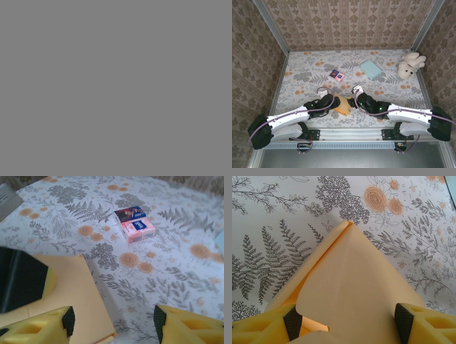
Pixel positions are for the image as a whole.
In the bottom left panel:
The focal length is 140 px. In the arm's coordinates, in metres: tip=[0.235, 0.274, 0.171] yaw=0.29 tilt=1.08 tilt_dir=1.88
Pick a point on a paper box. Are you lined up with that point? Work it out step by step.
Paper box: at (70, 288)
Spot straight below the gripper: (117, 340)
Error right in the image ≈ -0.066 m
Error up in the image ≈ 0.059 m
Image right, in the arm's axes = (cos(yaw), sin(yaw)) = (cos(0.29), sin(0.29)) = (0.958, 0.286)
Image up, in the arm's axes = (-sin(yaw), cos(yaw)) = (-0.286, 0.958)
Move = error right · image right + error up · image up = -0.066 · (0.958, 0.286) + 0.059 · (-0.286, 0.958) = (-0.080, 0.038) m
New position = tip + move = (0.235, 0.274) + (-0.080, 0.038) = (0.155, 0.312) m
Distance to move = √((-0.080)² + 0.038²) = 0.089 m
Lined up (within 0.02 m)? 0.089 ≥ 0.02, so no
